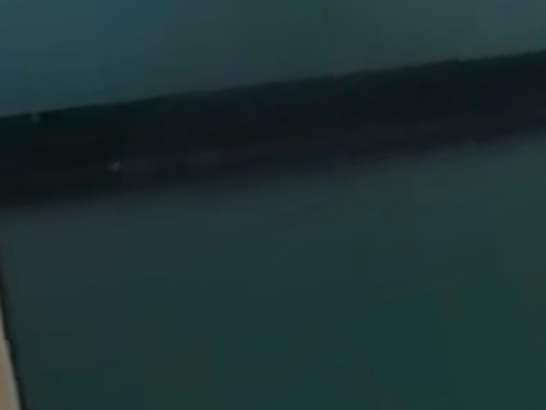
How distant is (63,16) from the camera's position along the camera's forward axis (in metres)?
0.686

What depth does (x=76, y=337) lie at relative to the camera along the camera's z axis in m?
0.508

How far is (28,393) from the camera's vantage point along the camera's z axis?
1.593 feet

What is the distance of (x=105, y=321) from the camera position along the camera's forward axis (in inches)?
20.30

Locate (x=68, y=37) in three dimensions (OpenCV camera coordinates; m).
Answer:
(-0.093, -0.077, 0.686)

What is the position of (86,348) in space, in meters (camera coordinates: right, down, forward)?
(-0.061, 0.048, 0.503)

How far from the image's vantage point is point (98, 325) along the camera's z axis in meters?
0.512

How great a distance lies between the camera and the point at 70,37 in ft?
2.253

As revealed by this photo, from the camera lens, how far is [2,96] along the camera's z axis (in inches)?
26.23

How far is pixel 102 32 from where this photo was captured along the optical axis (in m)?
0.695

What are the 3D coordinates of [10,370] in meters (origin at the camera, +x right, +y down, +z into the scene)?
(-0.084, 0.053, 0.492)

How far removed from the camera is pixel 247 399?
0.496 m
